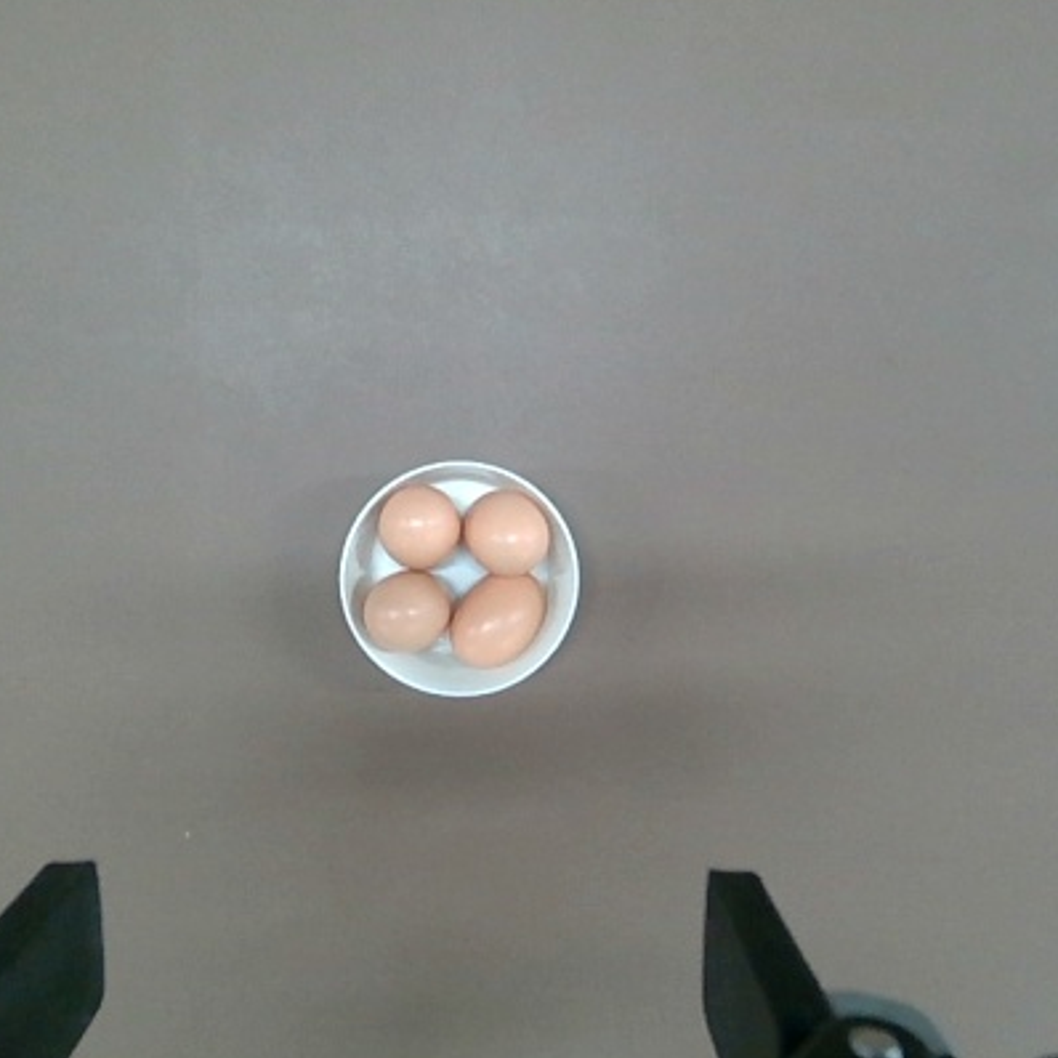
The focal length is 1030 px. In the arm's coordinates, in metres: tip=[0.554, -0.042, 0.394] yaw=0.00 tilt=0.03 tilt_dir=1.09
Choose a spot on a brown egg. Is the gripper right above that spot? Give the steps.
Brown egg: pixel (501, 618)
Going straight down, the gripper lands at: (442, 568)
Offset right in the picture ≈ 0.029 m
Offset up in the picture ≈ -0.022 m
Picture right, in the arm's axes = (cos(yaw), sin(yaw)) = (cos(0.00), sin(0.00)) = (1.000, 0.000)
Picture up, in the arm's axes = (-sin(yaw), cos(yaw)) = (0.000, 1.000)
Move = offset right * picture right + offset up * picture up = 0.029 * (1.000, 0.000) + (-0.022) * (0.000, 1.000) = (0.029, -0.022) m
New position = tip + move = (0.554, -0.042) + (0.029, -0.022) = (0.583, -0.064) m
Distance to move = sqrt(0.029^2 + (-0.022)^2) = 0.036 m
Lined up (within 0.02 m)? 0.036 >= 0.02, so no
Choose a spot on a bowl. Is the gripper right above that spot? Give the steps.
Bowl: pixel (429, 671)
Going straight down, the gripper lands at: (442, 568)
Offset right in the picture ≈ -0.007 m
Offset up in the picture ≈ -0.050 m
Picture right, in the arm's axes = (cos(yaw), sin(yaw)) = (cos(0.00), sin(0.00)) = (1.000, 0.000)
Picture up, in the arm's axes = (-sin(yaw), cos(yaw)) = (0.000, 1.000)
Move = offset right * picture right + offset up * picture up = -0.007 * (1.000, 0.000) + (-0.050) * (0.000, 1.000) = (-0.007, -0.050) m
New position = tip + move = (0.554, -0.042) + (-0.007, -0.050) = (0.547, -0.092) m
Distance to move = sqrt((-0.007)^2 + (-0.050)^2) = 0.050 m
Lined up (within 0.02 m)? 0.050 >= 0.02, so no
